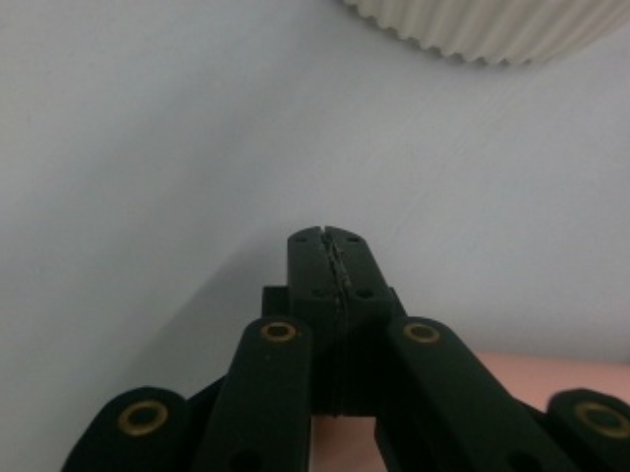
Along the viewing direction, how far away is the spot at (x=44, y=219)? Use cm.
It's roughly 12.7 cm from the lens.
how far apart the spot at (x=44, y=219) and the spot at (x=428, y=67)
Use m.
0.134 m
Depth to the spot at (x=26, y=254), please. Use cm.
About 12.4 cm.
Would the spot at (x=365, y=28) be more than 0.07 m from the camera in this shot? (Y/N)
Y
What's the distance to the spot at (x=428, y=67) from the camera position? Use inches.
5.8 in.
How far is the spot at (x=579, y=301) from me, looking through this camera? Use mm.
It's about 129 mm away.
